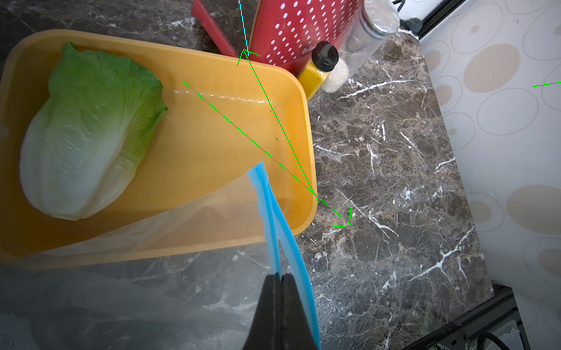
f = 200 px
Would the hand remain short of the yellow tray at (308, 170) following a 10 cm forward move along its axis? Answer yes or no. yes
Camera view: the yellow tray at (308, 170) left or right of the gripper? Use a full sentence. The lateral correction needed for the yellow tray at (308, 170) is to the right.
